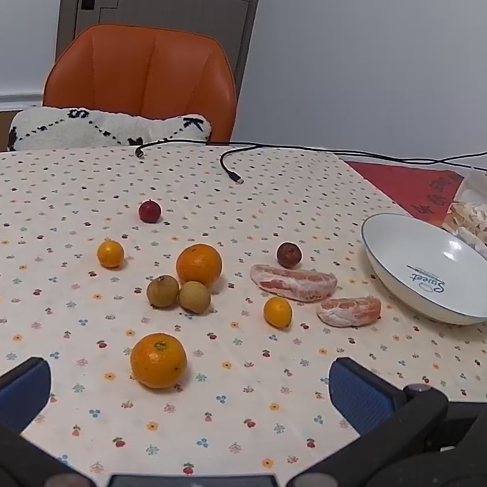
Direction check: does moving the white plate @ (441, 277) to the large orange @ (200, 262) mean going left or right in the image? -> Left.
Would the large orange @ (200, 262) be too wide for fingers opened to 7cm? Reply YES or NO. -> NO.
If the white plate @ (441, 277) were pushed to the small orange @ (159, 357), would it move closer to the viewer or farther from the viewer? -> Closer.
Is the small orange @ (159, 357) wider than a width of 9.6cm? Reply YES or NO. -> NO.
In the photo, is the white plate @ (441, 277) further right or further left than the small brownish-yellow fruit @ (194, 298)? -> Right.
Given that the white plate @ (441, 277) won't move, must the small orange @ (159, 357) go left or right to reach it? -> Right.
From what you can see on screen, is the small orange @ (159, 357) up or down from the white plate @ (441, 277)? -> Down.
